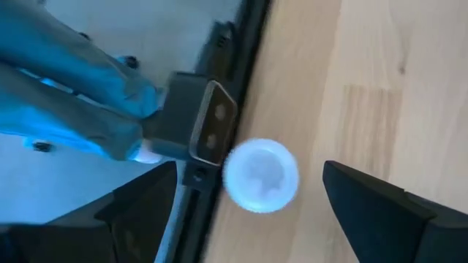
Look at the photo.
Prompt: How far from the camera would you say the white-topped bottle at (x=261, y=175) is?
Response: Roughly 10.2 centimetres.

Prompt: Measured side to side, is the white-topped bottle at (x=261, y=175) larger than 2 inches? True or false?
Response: false

